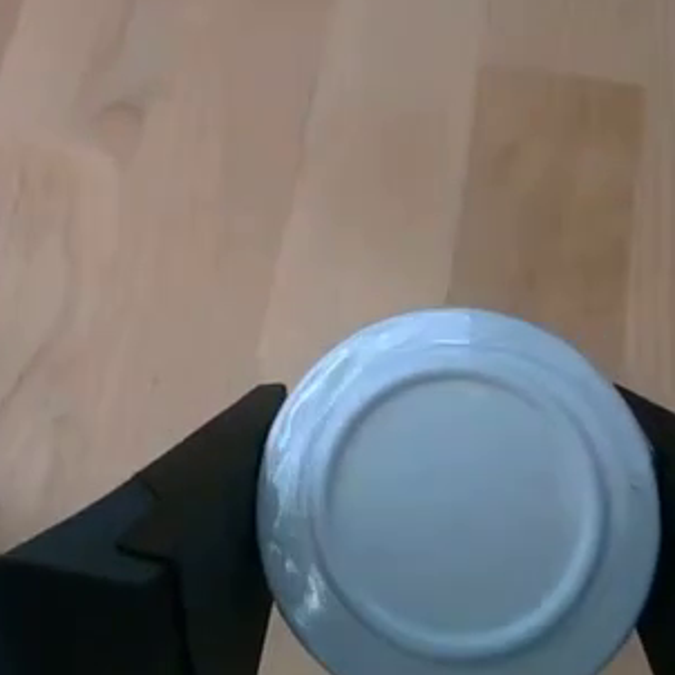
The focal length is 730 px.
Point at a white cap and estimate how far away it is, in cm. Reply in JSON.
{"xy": [459, 506], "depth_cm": 7.3}
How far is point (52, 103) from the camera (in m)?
0.21
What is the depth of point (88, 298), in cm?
19.6
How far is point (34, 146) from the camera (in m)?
0.21
